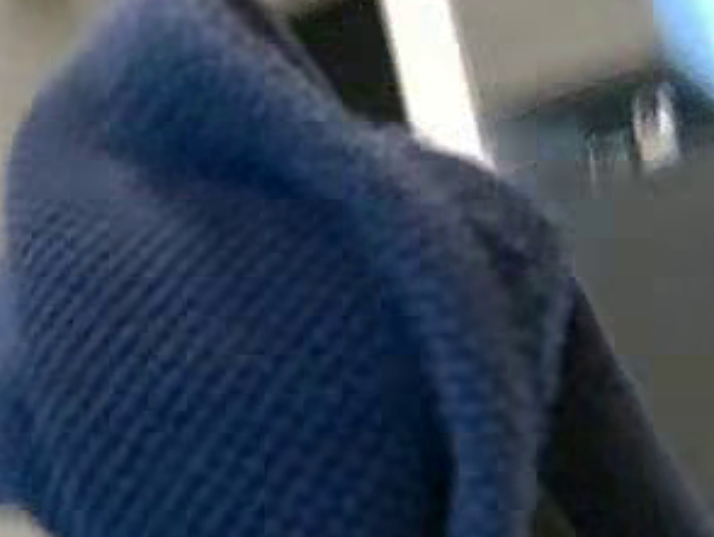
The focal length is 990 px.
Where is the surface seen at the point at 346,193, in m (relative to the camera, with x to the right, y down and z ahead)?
(-0.001, -0.005, 0.062)

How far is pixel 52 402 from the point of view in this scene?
62 millimetres

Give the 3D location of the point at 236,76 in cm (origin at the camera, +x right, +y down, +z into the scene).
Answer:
(-0.8, -1.3, 6.8)

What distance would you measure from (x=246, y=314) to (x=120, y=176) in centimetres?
1.7

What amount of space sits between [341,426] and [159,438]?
0.036 feet

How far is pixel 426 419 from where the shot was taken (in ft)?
0.21

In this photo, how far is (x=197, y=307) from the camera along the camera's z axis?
0.195 feet

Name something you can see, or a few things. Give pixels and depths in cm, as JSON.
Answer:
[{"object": "knitted blue fabric", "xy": [265, 460], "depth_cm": 5.9}]

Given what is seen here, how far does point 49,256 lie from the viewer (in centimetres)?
6.7

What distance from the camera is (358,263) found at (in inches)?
2.38

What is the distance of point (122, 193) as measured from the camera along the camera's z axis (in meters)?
0.07

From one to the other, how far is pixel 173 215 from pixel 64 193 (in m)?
0.01

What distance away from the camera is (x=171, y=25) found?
7.1cm

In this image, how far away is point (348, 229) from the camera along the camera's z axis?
6.1 centimetres
